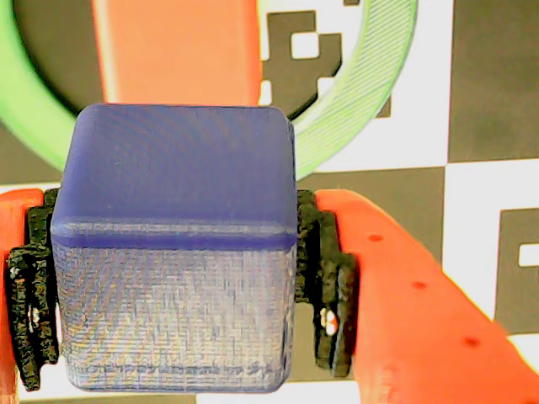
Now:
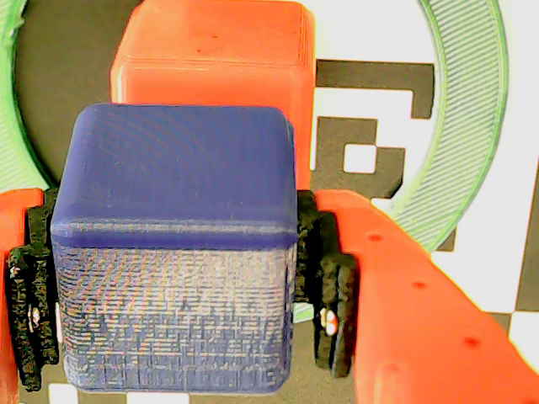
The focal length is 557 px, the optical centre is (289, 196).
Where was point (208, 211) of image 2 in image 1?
moved
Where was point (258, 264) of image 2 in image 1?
moved
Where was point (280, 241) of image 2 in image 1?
moved
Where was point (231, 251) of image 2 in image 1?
moved
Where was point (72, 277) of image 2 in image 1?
moved
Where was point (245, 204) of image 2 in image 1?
moved
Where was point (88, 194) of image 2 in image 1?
moved
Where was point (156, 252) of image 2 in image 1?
moved
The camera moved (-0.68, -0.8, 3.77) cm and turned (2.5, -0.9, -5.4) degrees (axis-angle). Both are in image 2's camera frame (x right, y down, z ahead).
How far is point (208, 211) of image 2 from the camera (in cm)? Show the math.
Same point in image 1: it moved, so can't triangulate
Depth ≈ 10.1 cm
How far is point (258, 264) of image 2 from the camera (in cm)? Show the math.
Same point in image 1: it moved, so can't triangulate
Depth ≈ 10.2 cm
